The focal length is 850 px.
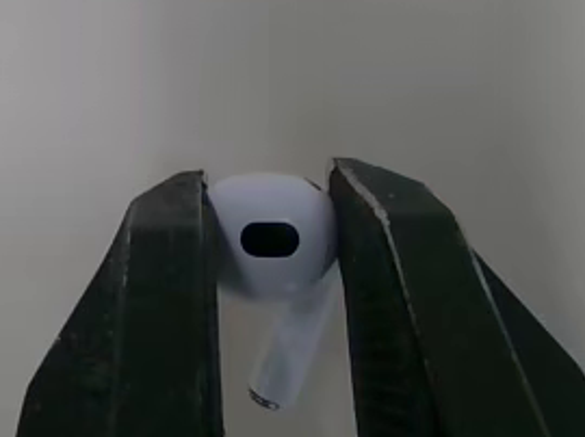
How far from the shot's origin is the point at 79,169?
11.2 cm

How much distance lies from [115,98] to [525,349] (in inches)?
2.45

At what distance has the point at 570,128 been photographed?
0.405 feet

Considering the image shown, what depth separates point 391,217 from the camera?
3.23 inches

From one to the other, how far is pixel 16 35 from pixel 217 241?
4.0cm

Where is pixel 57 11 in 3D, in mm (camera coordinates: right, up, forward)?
(-31, 27, 106)

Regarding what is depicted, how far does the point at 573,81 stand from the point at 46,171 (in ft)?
0.243

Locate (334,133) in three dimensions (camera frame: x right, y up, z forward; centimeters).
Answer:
(0.6, 1.2, 11.6)

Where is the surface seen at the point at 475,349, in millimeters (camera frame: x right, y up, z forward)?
(14, -10, 69)

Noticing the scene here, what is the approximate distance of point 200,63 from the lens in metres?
0.110

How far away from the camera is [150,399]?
2.58 inches

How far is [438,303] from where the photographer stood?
0.237ft

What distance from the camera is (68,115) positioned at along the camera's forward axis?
0.110 meters

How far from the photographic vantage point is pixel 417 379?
69 mm

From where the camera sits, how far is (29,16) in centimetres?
10.6
